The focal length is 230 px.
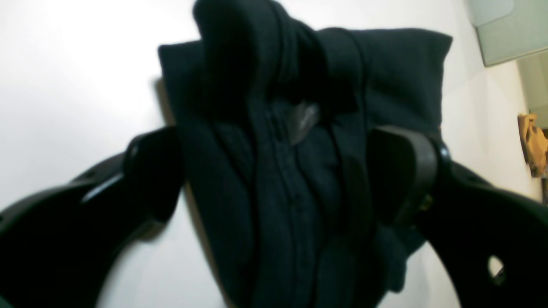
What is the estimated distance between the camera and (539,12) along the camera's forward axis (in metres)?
0.474

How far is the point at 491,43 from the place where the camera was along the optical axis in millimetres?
531

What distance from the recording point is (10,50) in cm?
9.4

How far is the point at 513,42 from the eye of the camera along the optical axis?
1.663 feet

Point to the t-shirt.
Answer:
(385,64)

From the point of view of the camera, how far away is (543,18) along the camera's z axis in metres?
0.470

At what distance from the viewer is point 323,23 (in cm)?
21.8

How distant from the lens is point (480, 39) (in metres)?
0.542

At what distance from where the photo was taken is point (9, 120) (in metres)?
0.090

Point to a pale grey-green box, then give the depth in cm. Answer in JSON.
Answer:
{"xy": [500, 25], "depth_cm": 51.5}
